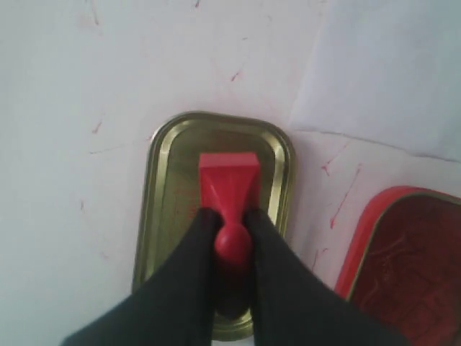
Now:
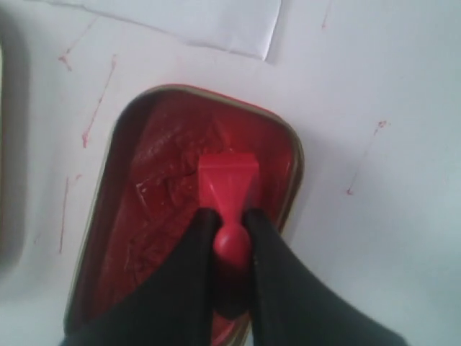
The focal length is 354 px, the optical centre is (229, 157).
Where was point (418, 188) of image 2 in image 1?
out of view
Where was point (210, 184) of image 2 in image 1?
moved
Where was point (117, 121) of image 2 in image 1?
[361, 212]
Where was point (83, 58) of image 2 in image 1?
[338, 167]
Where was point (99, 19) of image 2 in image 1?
[352, 140]
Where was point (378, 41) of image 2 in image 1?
out of view
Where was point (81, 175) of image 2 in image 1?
[327, 249]
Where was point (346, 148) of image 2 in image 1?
out of view
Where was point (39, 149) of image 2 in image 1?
[301, 229]
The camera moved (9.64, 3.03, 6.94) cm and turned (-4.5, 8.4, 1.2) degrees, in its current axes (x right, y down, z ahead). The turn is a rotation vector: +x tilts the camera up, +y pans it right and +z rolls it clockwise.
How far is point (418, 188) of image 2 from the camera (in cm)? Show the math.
Same point in image 1: out of view, so can't triangulate
Estimated depth ≈ 18.8 cm
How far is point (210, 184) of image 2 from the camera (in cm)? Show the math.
Same point in image 1: it moved, so can't triangulate
Estimated depth ≈ 11.6 cm
